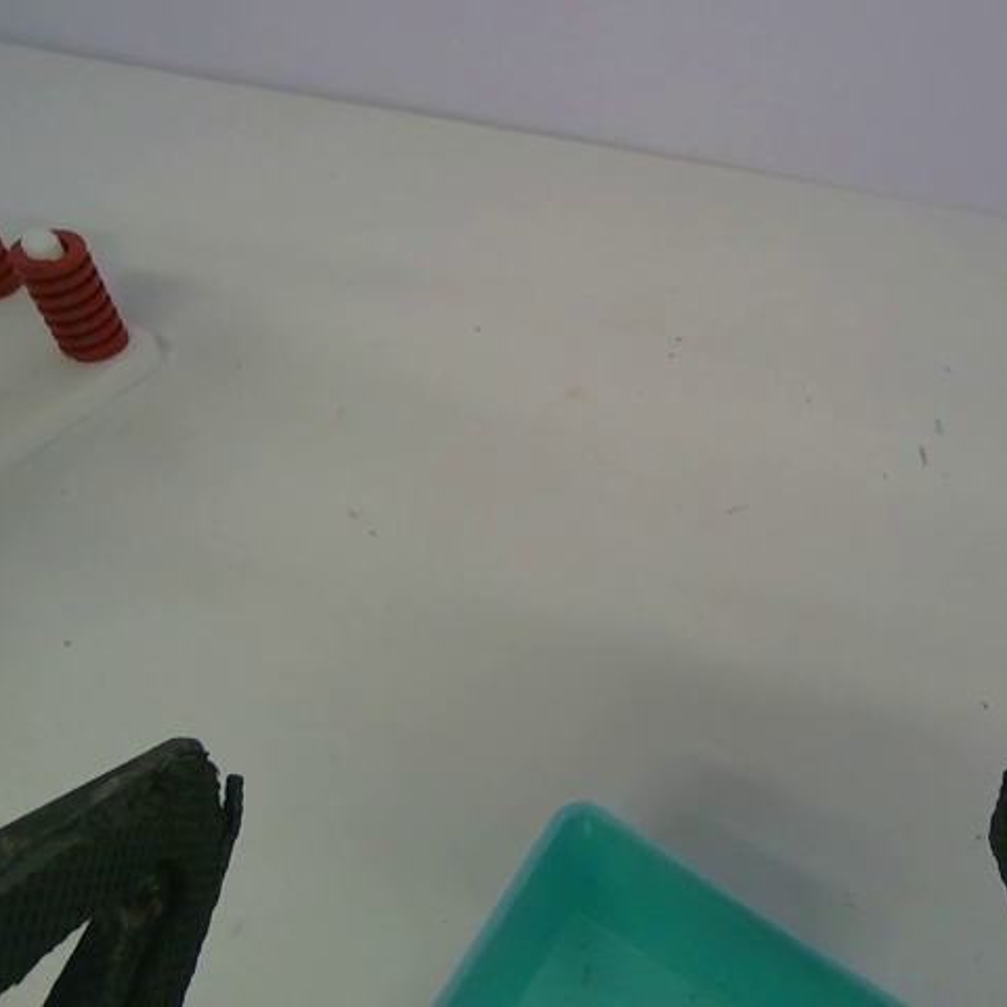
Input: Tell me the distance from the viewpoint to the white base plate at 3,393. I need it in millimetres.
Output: Somewhere near 378 millimetres.
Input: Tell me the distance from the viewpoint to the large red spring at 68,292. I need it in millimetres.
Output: Somewhere near 361 millimetres.
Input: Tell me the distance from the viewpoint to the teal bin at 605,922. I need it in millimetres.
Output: Somewhere near 251 millimetres.
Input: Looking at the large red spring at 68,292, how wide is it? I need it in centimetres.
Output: Probably around 2.8 centimetres.
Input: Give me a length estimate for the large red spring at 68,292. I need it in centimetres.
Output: 6.0 centimetres.
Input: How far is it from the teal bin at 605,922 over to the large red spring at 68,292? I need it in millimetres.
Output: ~344 millimetres
